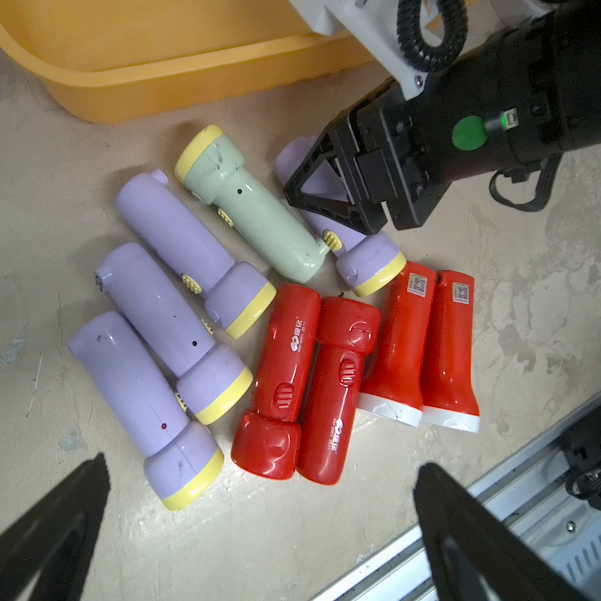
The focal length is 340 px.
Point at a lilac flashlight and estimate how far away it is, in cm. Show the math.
Position in the image: (237, 293)
Edge pixels: (126, 183), (258, 318)
Apparent size = √((258 − 126)² + (318 − 183)²) = 189 px
Physical size ≈ 11.8 cm
Depth = focal length × physical size ÷ apparent size = 340 × 11.8 ÷ 189 = 21.2 cm
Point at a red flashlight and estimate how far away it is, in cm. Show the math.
Position in the image: (347, 318)
Edge pixels: (310, 387), (357, 395)
Apparent size = √((357 − 310)² + (395 − 387)²) = 48 px
Physical size ≈ 3.3 cm
Depth = focal length × physical size ÷ apparent size = 340 × 3.3 ÷ 48 = 23.4 cm
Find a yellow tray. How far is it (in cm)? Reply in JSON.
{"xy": [161, 38], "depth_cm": 26.2}
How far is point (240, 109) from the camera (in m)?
0.274
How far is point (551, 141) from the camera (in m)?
0.147
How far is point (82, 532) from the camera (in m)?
0.082
